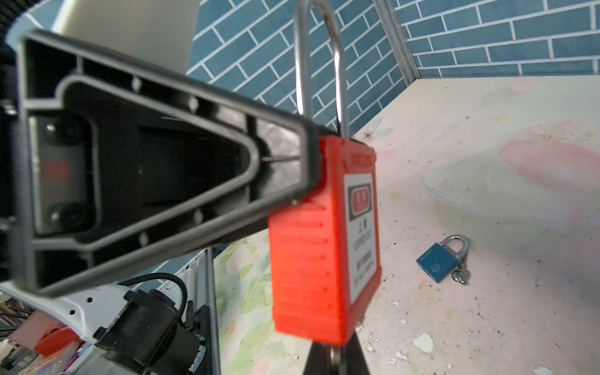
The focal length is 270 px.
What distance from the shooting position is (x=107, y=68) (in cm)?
7.8

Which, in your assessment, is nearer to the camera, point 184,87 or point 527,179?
point 184,87

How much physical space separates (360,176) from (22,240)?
89 millimetres

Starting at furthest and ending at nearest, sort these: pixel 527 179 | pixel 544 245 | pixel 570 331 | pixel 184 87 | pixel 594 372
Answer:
pixel 527 179, pixel 544 245, pixel 570 331, pixel 594 372, pixel 184 87

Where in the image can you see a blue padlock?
[439, 262]

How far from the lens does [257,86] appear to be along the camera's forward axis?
676mm

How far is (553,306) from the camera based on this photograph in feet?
0.738

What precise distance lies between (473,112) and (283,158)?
552mm

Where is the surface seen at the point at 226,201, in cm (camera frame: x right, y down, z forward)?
(-1.7, 0.3, 7.0)

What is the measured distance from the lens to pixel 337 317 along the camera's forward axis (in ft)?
0.208

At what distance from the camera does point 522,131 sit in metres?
0.380

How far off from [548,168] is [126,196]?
1.429ft

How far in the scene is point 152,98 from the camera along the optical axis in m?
0.074

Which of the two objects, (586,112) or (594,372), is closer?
(594,372)

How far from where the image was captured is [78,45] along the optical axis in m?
0.075

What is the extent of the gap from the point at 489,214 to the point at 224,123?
371 mm

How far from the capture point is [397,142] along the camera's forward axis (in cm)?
56.8

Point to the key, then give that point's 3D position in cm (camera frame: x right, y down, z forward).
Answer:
(334, 361), at (1.0, 4.5, 7.6)

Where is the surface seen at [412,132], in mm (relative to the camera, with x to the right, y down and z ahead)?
(245, -111, 559)
